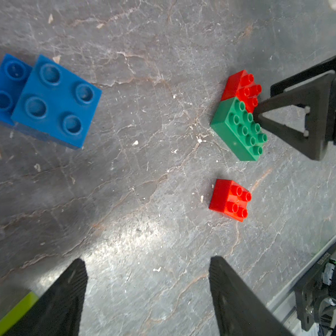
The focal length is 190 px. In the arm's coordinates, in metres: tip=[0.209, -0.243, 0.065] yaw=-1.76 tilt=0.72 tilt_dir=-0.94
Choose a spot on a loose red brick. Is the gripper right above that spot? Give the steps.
Loose red brick: at (228, 199)
Spot straight below the gripper: (109, 237)
Offset right in the picture: about 0.113 m
Offset up in the picture: about 0.020 m
Picture right, in the arm's axes = (cos(yaw), sin(yaw)) = (cos(-1.76), sin(-1.76)) = (-0.188, -0.982)
Picture up, in the arm's axes = (-sin(yaw), cos(yaw)) = (0.982, -0.188)
Move = offset right * picture right + offset up * picture up = 0.113 * (-0.188, -0.982) + 0.020 * (0.982, -0.188) = (-0.002, -0.115) m
Goal = tip + move = (0.209, -0.243) + (-0.002, -0.115) = (0.207, -0.358) m
Distance to move = sqrt((-0.002)^2 + (-0.115)^2) = 0.115 m
Lined up (within 0.02 m)? 0.115 >= 0.02, so no
